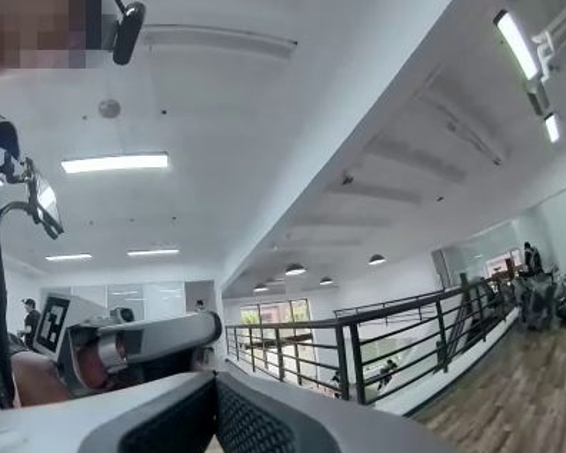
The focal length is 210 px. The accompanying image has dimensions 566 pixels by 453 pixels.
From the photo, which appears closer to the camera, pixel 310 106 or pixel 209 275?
pixel 310 106

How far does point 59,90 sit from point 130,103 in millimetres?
861

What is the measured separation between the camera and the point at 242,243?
4008mm

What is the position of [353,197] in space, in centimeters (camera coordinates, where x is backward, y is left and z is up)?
(-544.4, -172.0, 70.4)

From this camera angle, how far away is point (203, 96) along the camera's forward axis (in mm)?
2331

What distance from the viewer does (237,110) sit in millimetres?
2663

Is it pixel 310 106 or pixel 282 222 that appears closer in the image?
pixel 310 106

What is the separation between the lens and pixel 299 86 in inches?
79.24

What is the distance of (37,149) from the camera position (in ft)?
5.81

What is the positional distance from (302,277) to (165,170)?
6353 mm

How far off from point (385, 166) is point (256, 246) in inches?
123.11

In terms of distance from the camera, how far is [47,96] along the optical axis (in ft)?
4.48

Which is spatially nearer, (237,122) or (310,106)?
(310,106)

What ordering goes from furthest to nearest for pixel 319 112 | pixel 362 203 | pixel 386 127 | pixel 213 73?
pixel 362 203 → pixel 386 127 → pixel 213 73 → pixel 319 112

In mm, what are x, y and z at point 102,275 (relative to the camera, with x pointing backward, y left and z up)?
(-4228, 4657, -1153)

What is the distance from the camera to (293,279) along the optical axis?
8046mm

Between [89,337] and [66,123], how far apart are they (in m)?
3.30

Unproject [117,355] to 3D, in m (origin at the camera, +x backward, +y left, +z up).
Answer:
(-0.122, 0.131, -0.105)

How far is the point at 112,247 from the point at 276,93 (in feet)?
17.59

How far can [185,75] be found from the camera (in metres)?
2.01

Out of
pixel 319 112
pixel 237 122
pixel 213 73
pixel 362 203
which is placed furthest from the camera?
pixel 362 203

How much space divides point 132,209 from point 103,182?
1.00 metres

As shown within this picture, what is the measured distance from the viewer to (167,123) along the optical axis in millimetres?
2477
